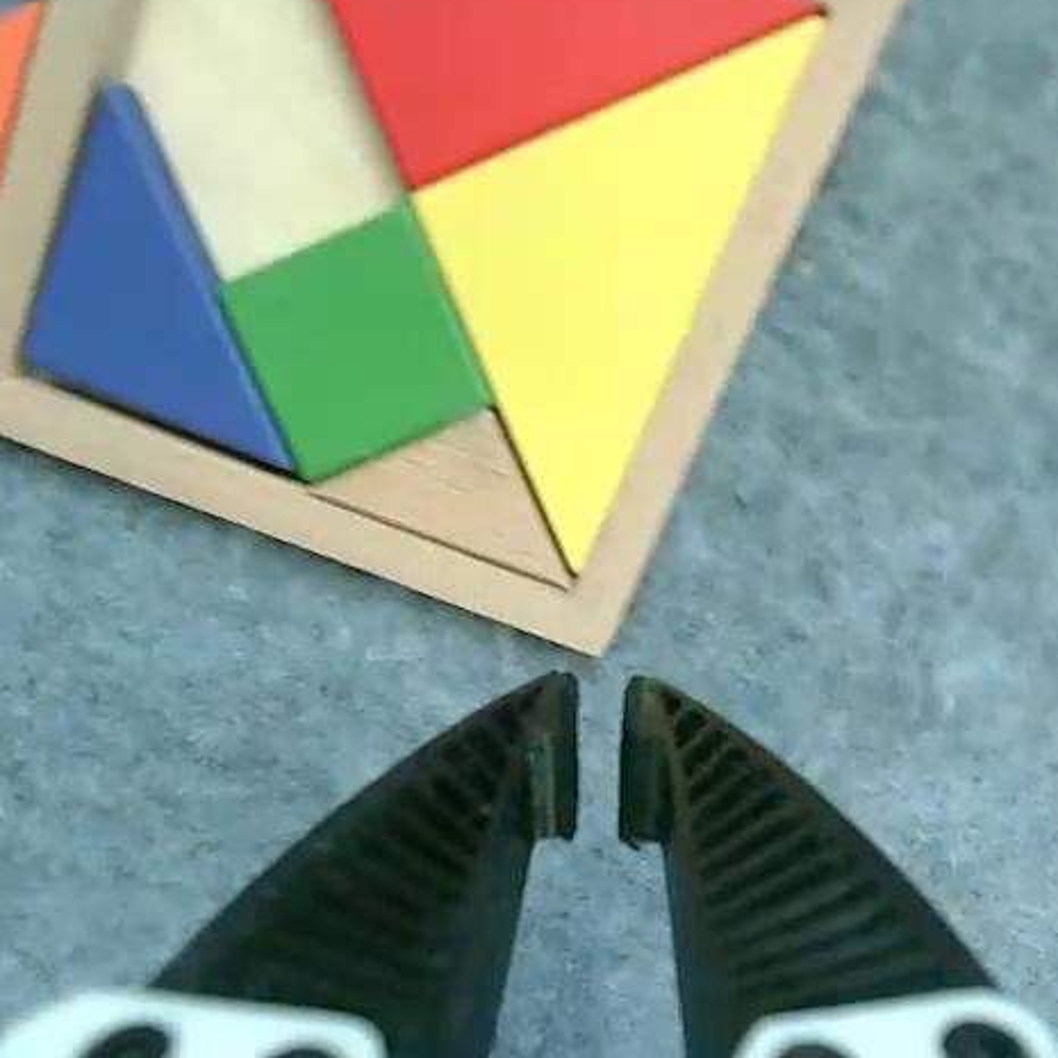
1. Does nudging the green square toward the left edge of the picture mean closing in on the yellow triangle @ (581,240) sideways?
no
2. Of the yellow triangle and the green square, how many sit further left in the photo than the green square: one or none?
none
